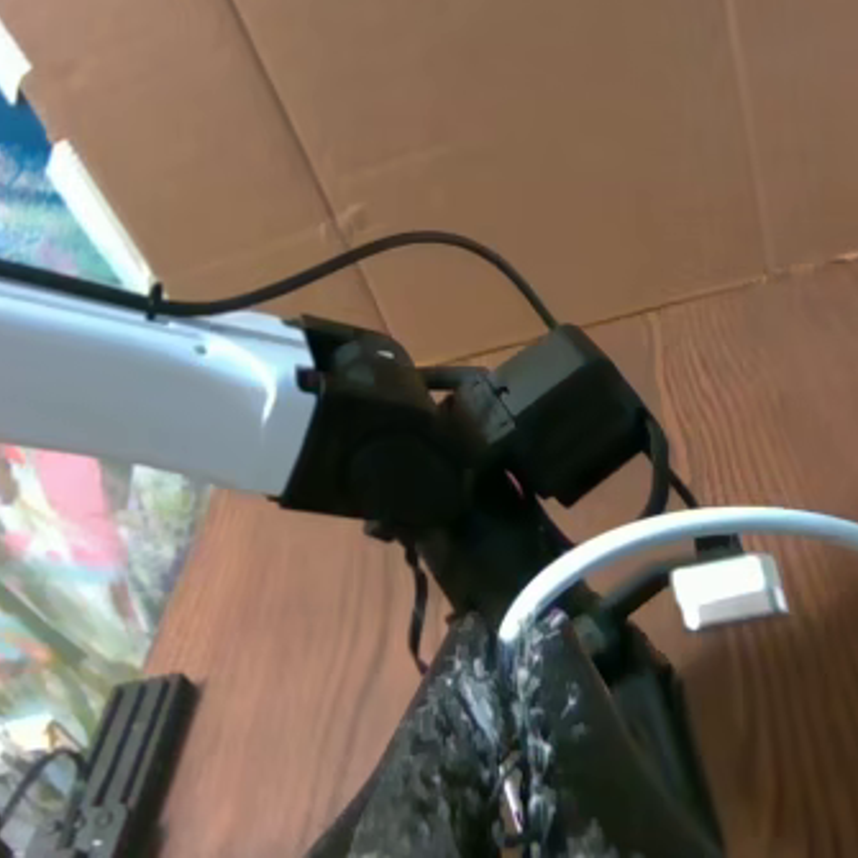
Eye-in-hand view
**Question:** Could you tell me how long the white plug @ 728,590 is in the real world?
**Answer:** My estimate is 4.1 cm.

**Question:** Let's figure out how wide the white plug @ 728,590 is.
**Answer:** That'd be about 2.4 cm.

